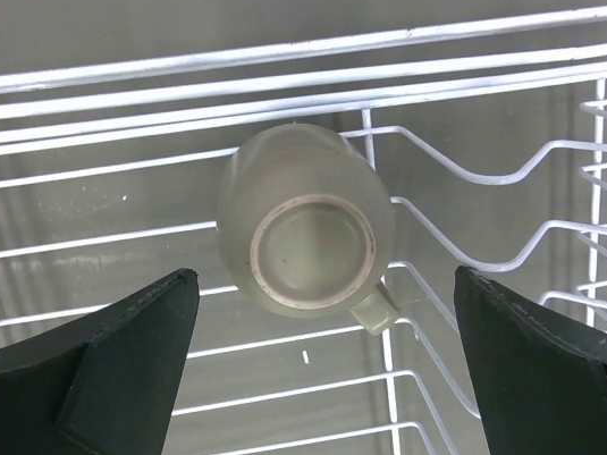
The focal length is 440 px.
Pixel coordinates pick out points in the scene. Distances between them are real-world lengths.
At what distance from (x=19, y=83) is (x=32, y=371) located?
0.553ft

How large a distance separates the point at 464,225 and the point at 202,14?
16.2 centimetres

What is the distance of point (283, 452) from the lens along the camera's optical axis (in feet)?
0.821

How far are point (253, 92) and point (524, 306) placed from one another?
14.8 centimetres

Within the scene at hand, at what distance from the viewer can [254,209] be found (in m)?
0.137

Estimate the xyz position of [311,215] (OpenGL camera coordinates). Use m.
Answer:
(0.003, 0.004, -0.137)

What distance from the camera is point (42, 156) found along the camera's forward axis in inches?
7.90

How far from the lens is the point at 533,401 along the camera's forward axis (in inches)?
3.51

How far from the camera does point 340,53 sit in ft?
0.662

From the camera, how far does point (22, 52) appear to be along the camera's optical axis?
0.624 feet

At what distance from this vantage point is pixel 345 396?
0.246m

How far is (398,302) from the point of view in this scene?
0.772 ft

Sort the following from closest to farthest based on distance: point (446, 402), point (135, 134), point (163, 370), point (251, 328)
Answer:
point (163, 370)
point (135, 134)
point (251, 328)
point (446, 402)

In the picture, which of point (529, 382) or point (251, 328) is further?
point (251, 328)

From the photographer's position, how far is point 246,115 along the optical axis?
0.205m

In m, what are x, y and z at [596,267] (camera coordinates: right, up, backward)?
(0.164, -0.022, -0.241)

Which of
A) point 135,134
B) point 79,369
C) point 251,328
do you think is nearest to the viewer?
point 79,369

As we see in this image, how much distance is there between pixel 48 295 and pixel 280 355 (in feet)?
0.387

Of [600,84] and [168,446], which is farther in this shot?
[168,446]

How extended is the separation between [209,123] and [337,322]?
0.392ft

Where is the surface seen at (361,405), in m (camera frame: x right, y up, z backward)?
(0.033, -0.100, -0.248)

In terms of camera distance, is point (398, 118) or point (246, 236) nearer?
point (246, 236)

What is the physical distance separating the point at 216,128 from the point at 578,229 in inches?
7.77
